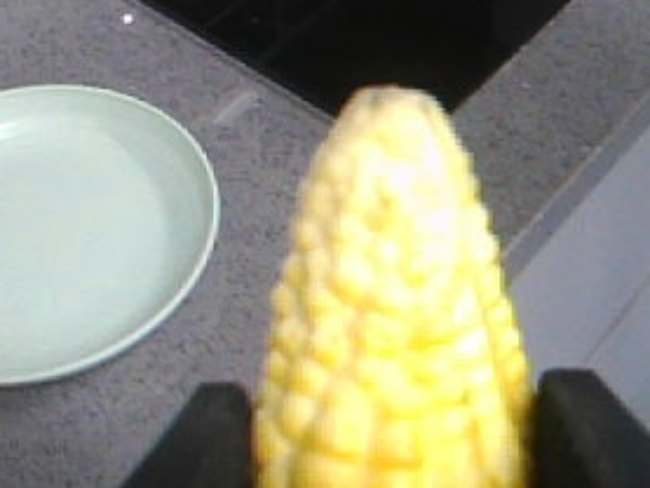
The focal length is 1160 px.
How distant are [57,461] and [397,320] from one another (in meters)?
0.466

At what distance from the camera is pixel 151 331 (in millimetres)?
598

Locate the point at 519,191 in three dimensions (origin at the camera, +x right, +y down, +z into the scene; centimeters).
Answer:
(10.9, -3.0, 65.1)

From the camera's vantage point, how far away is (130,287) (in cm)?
60.7

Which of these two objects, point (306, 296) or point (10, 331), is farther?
point (10, 331)

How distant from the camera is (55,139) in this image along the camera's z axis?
66.5 centimetres

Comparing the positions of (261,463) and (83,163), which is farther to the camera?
(83,163)

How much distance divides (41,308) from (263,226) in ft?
0.402

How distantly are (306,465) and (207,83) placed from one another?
62.4 centimetres

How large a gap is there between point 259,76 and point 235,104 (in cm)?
2.7

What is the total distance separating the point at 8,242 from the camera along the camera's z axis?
626 mm

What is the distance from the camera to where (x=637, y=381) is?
126.7 centimetres

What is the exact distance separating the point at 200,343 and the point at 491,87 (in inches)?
9.62

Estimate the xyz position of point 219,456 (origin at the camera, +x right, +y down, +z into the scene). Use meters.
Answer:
(-0.009, 0.018, 0.104)

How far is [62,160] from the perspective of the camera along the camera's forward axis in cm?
65.8

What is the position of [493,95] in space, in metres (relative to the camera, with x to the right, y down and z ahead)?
(0.102, -0.090, 0.699)

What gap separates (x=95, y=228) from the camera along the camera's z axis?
63.1cm

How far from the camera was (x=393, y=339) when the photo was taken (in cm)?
11.3

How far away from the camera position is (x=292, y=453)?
0.106 m

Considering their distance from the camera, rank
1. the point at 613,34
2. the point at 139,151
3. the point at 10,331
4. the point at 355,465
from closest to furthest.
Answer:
1. the point at 355,465
2. the point at 10,331
3. the point at 139,151
4. the point at 613,34

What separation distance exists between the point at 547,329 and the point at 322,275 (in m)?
0.662

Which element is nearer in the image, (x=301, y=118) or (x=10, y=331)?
(x=10, y=331)

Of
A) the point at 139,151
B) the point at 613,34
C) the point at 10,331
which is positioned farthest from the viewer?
the point at 613,34
